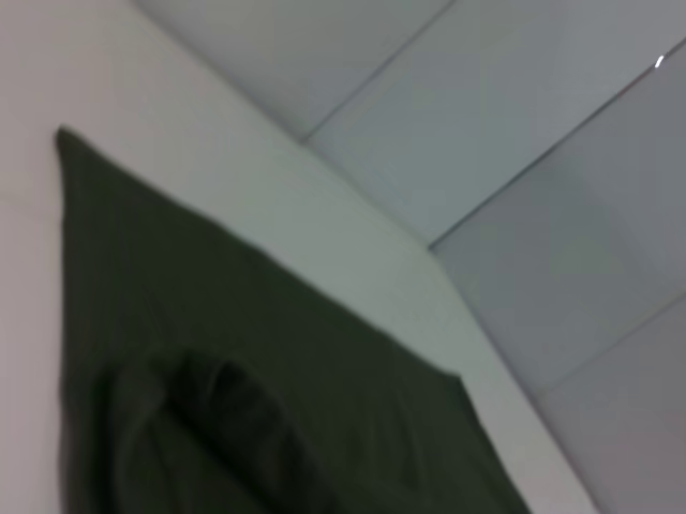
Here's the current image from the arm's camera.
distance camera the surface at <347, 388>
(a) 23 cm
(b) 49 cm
b
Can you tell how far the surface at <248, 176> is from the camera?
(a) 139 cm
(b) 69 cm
b
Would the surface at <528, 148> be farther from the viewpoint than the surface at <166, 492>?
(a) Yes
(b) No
a
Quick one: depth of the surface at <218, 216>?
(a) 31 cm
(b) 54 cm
b
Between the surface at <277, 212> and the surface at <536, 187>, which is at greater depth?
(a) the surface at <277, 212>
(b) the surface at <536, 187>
b
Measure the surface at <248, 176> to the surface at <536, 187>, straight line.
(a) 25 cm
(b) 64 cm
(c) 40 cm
b
